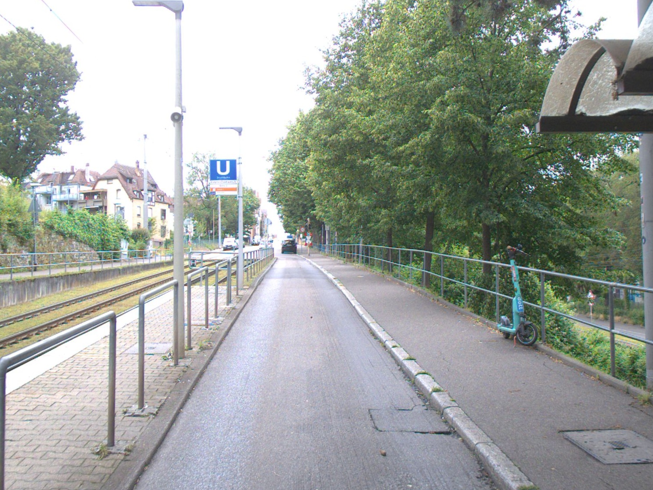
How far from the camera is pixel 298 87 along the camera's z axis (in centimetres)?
2344

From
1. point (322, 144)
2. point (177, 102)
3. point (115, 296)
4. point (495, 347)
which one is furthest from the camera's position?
point (115, 296)

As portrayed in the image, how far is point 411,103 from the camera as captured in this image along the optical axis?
14.5 metres

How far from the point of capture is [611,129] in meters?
5.93

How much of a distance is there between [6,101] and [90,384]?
43.4 m

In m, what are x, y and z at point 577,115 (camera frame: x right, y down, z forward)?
(2.06, -1.01, 5.86)

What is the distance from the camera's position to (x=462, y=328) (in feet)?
36.5

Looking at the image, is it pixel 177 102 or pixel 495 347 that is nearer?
pixel 177 102

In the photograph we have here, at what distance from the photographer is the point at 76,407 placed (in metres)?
6.20

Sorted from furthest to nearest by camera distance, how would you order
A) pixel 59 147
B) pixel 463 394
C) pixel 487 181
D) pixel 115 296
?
pixel 59 147 > pixel 115 296 > pixel 487 181 > pixel 463 394

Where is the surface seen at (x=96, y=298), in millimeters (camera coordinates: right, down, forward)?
(-9210, 2035, 28220)

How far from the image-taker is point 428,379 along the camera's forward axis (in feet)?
25.0

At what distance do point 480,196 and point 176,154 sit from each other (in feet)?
24.3

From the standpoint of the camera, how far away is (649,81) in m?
4.37

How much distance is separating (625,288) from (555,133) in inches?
78.9

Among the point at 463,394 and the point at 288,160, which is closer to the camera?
the point at 463,394

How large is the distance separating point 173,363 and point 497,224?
8611mm

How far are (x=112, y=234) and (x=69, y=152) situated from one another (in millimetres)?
5861

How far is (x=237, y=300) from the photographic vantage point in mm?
15731

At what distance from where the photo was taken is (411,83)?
1437 centimetres

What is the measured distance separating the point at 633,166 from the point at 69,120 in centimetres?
4064

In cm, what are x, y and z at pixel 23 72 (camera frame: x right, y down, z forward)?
(-1880, -1020, 4348)

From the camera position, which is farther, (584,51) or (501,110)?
(501,110)
